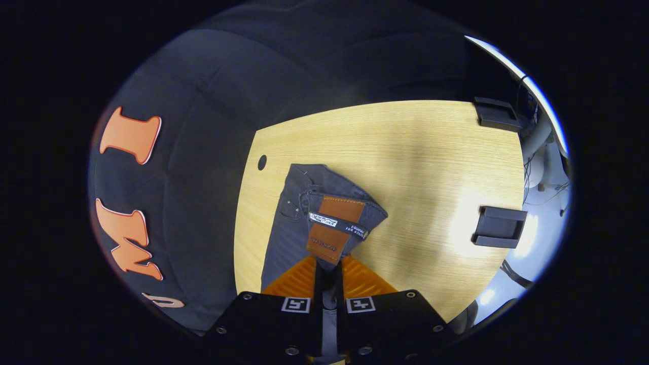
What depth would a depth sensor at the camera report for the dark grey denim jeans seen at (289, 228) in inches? Approximately 13.7 inches
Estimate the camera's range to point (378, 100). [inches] Approximately 28.6 inches
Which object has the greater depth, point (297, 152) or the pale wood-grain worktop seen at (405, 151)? Point (297, 152)
